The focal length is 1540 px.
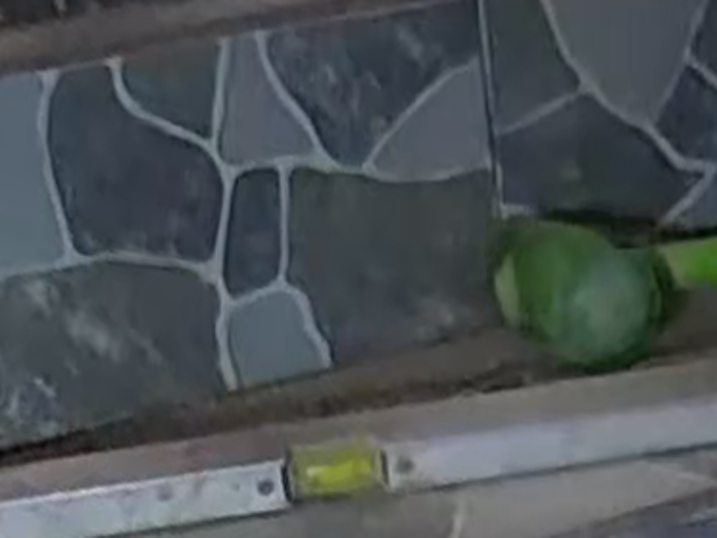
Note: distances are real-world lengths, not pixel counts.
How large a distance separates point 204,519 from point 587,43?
337 mm

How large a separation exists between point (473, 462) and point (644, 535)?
3.07 inches

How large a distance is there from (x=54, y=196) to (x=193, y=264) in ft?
0.245

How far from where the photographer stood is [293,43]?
2.431 feet

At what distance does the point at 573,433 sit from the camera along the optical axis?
63.1 cm

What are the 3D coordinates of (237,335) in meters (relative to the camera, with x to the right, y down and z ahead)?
(-0.061, 0.033, 0.768)

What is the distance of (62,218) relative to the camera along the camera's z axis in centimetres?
72.5

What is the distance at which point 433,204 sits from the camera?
0.796 metres

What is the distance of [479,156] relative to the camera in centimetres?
79.8

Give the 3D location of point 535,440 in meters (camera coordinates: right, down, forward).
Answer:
(0.072, 0.070, 0.630)

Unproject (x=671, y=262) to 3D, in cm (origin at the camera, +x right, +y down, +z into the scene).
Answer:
(15.3, -0.3, 76.0)

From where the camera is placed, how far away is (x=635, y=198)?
2.749 feet

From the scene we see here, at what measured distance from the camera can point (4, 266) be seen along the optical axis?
719mm

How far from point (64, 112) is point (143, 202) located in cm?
5.6

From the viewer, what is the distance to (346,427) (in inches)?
25.44

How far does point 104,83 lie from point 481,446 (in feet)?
0.820

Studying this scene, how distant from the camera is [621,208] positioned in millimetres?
837
